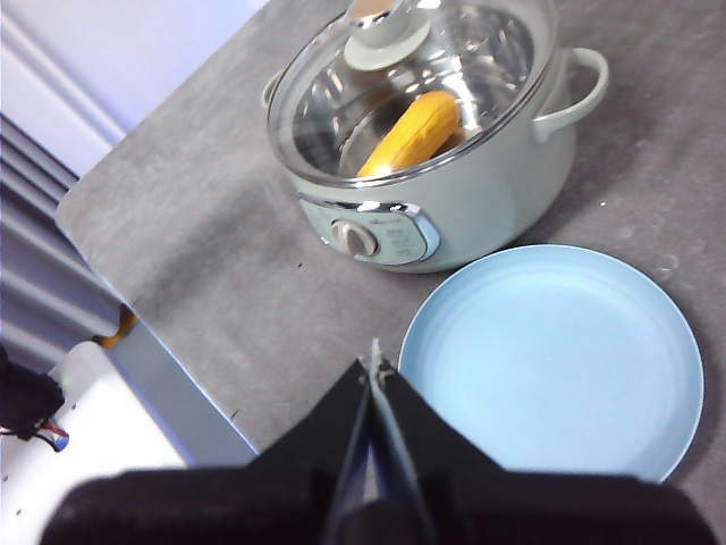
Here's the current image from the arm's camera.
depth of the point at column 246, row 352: 0.490 m.
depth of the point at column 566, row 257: 0.397 m.
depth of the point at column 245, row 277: 0.546 m.
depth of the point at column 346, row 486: 0.087 m.
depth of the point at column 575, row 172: 0.463 m.
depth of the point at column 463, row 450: 0.086 m.
